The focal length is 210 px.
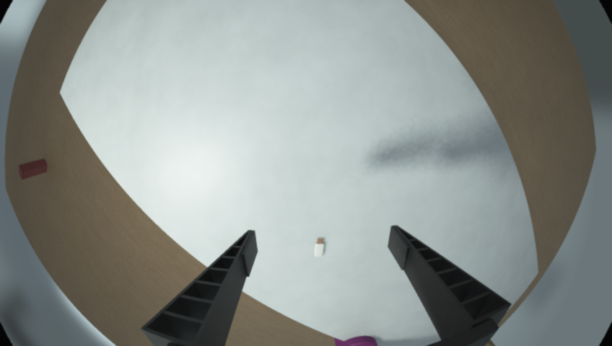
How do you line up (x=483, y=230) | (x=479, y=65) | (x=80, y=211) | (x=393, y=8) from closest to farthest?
(x=393, y=8)
(x=483, y=230)
(x=479, y=65)
(x=80, y=211)

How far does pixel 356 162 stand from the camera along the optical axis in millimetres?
258

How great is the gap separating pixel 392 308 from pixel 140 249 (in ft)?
5.69

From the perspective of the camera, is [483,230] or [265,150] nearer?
[265,150]

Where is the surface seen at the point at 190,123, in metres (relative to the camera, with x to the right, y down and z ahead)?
(-0.149, -0.064, 0.239)

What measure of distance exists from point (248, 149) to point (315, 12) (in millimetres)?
196

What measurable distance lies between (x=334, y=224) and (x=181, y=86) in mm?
276

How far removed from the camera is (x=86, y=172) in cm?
106.6

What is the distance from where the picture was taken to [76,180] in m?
1.07

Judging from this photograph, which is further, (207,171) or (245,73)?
(207,171)

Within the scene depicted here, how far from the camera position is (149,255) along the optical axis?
1.23 m

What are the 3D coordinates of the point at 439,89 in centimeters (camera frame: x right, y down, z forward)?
(18.7, -11.7, 24.0)

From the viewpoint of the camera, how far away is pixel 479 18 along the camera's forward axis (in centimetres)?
92.4

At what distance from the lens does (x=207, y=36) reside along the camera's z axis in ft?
0.71

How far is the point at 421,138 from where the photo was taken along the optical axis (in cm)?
25.5

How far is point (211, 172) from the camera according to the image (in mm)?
254

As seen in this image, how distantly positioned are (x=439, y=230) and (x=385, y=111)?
209mm
